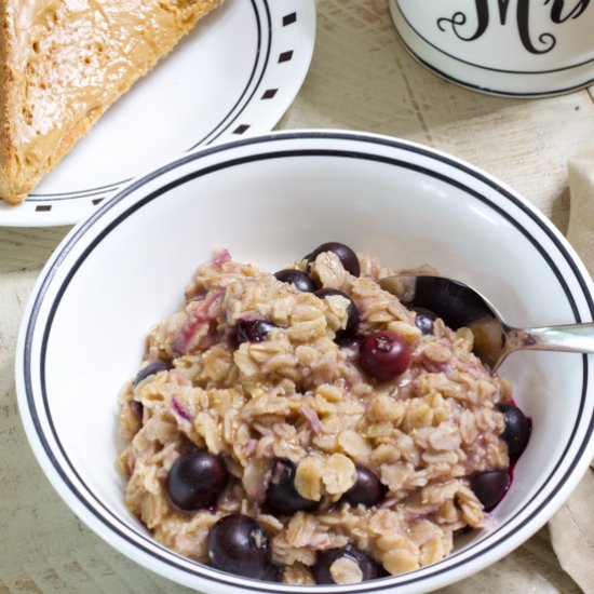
the blueberry at pixel 341,570 length ... 18 millimeters
the oatmeal width ... 104 millimeters
